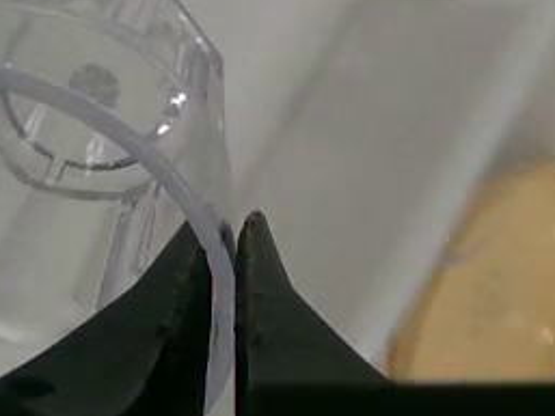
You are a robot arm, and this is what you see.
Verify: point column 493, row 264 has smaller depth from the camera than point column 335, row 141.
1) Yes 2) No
2) No
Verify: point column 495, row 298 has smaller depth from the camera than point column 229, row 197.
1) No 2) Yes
1) No
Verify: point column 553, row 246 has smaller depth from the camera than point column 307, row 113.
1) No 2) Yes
1) No
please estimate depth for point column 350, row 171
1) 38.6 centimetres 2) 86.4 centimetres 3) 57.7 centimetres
1) 38.6 centimetres
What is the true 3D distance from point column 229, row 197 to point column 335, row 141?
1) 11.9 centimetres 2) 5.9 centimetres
2) 5.9 centimetres
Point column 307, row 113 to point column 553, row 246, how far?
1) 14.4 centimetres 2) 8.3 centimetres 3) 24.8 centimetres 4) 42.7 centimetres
3) 24.8 centimetres
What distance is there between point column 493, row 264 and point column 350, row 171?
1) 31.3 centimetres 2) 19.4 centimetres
2) 19.4 centimetres
